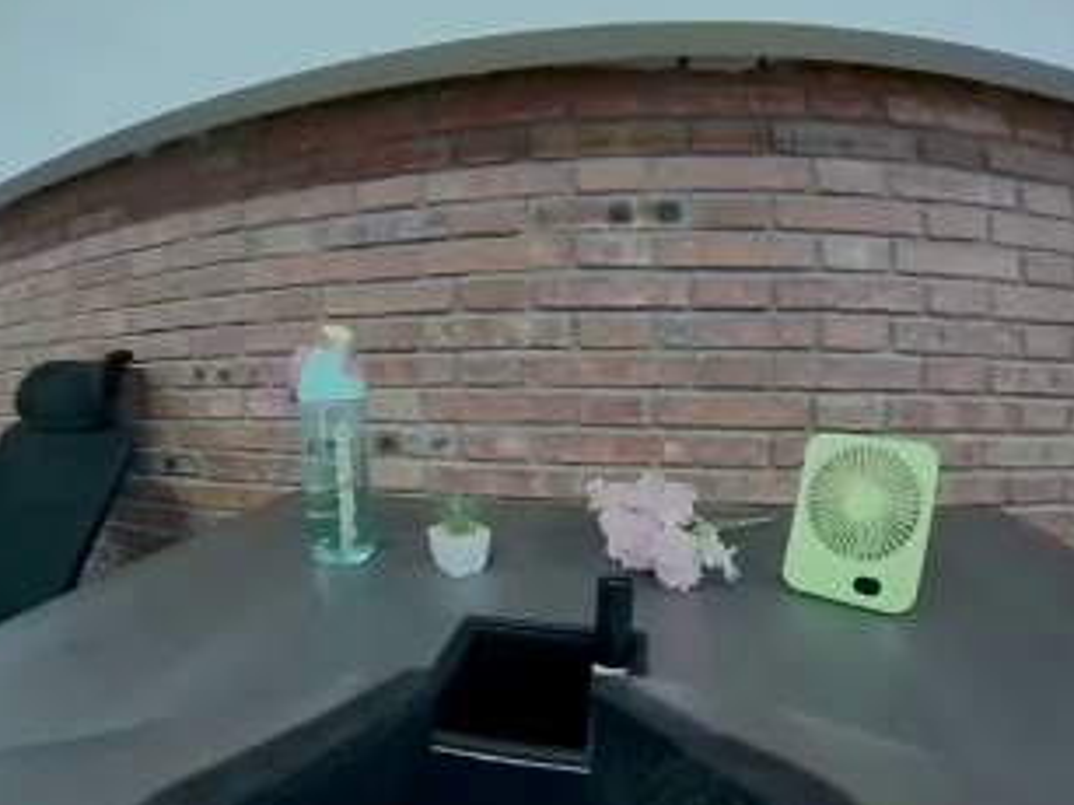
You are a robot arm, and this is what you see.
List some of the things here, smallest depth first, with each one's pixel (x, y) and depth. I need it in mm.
green fan: [865, 505]; 464 mm
pink flower: [676, 561]; 511 mm
pink flower: [669, 502]; 546 mm
small potted plant: [460, 544]; 562 mm
teal water bottle: [330, 379]; 566 mm
pink flower: [627, 533]; 575 mm

